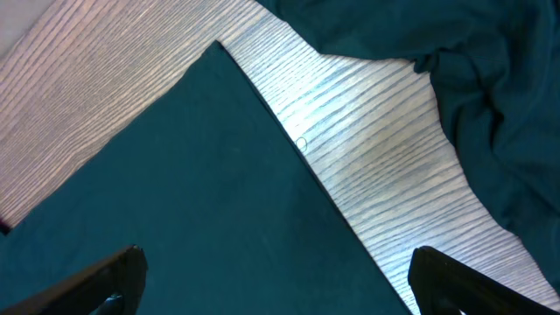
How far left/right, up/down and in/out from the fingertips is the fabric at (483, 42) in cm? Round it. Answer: The fingertips need to go 16 cm right, 6 cm up and 16 cm forward.
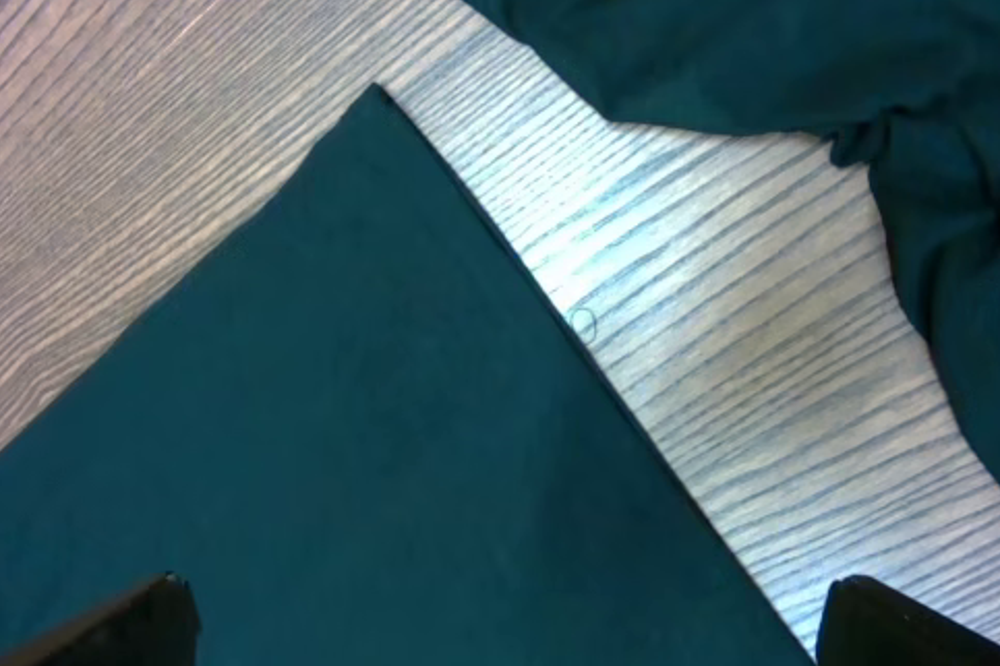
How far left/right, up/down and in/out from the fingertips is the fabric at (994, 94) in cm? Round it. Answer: The fingertips need to go 16 cm right, 6 cm up and 16 cm forward.
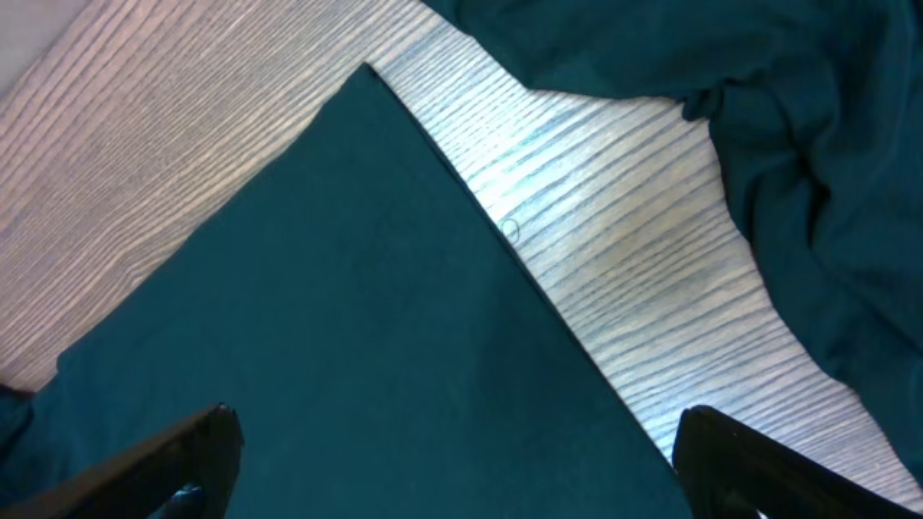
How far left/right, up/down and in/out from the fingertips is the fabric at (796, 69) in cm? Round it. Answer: The fingertips need to go 16 cm right, 6 cm up and 16 cm forward.
